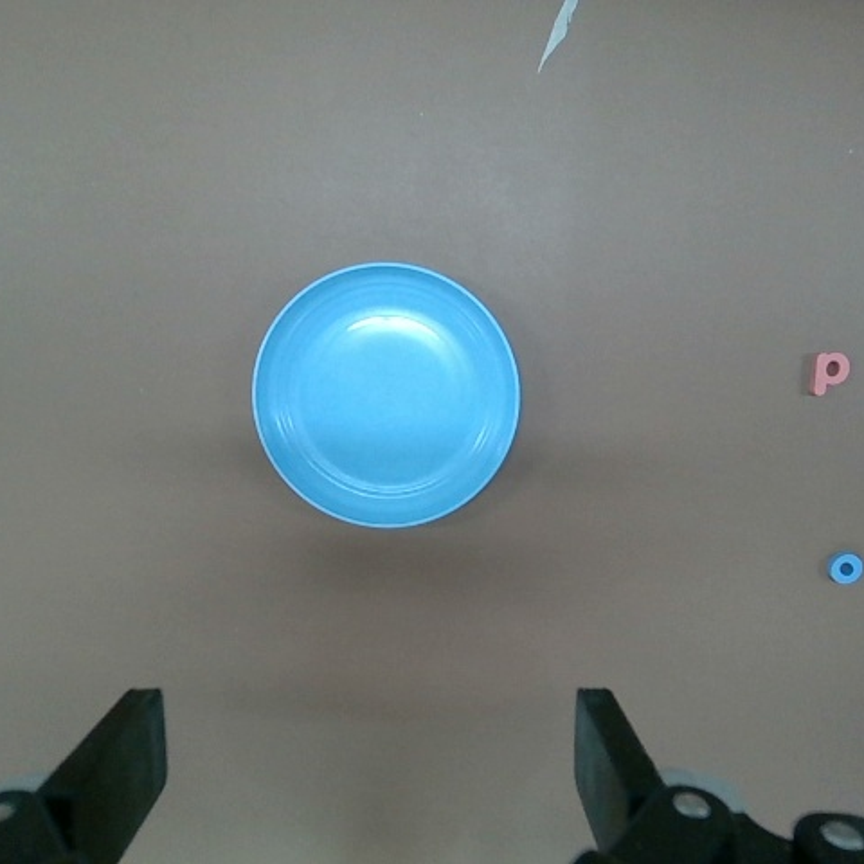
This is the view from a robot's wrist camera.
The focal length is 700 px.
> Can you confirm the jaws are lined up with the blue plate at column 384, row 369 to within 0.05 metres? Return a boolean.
false
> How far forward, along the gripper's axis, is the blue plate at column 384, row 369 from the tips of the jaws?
14.8 inches
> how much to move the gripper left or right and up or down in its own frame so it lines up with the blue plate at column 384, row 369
left by 0.6 inches and up by 3.3 inches
